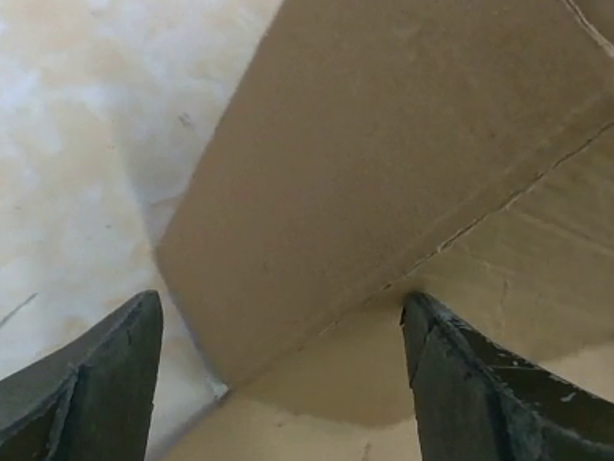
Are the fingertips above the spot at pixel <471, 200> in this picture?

Nope.

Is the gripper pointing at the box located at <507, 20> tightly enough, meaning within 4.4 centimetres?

nope

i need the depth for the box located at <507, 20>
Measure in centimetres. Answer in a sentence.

It's about 9.3 centimetres away.

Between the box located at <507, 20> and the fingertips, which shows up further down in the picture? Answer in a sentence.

In the picture, the fingertips appear further down.

